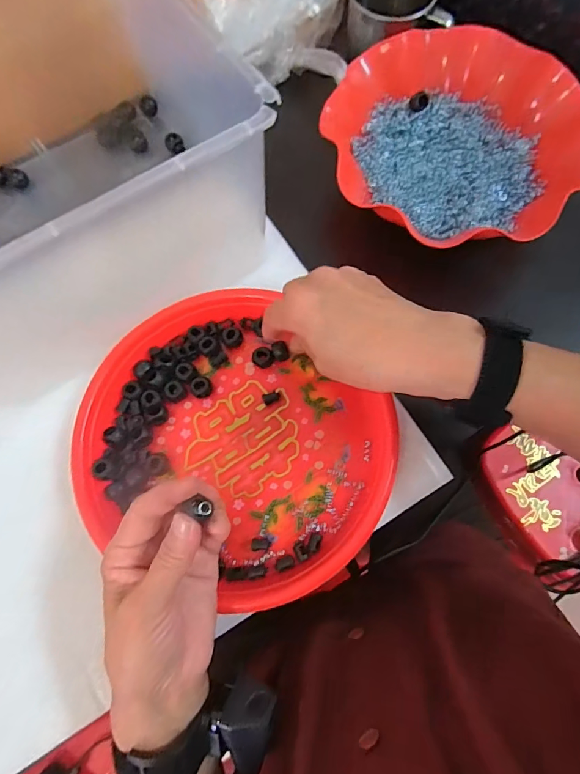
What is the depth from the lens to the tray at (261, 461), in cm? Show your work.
Edges: (71, 449), (399, 449)
Real span across the view ≈ 25.7 cm
Span in pixels = 399 - 71 = 328 px
Focal length ≈ 410 px
Distance from the camera = focal length × real span / span in pixels = 410 × 25.7 / 328 = 32.1 cm
